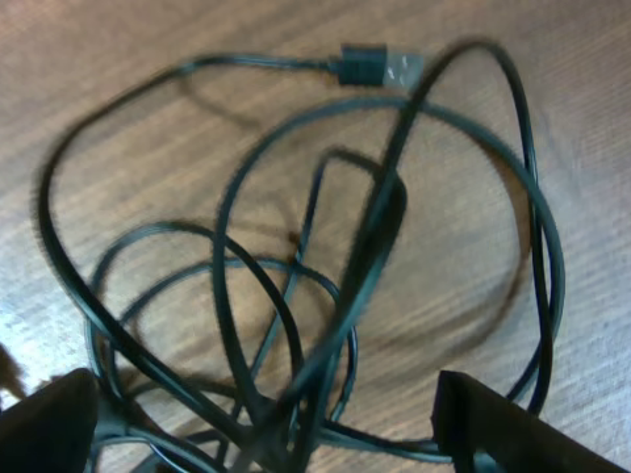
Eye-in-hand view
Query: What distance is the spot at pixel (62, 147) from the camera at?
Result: Roughly 6.2 inches from the viewpoint.
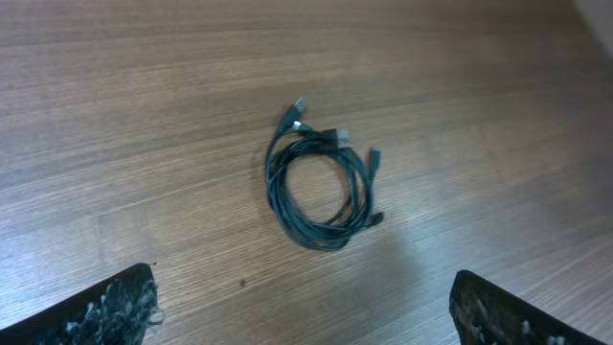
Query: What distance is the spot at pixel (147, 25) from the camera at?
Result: Roughly 13.6 inches from the viewpoint.
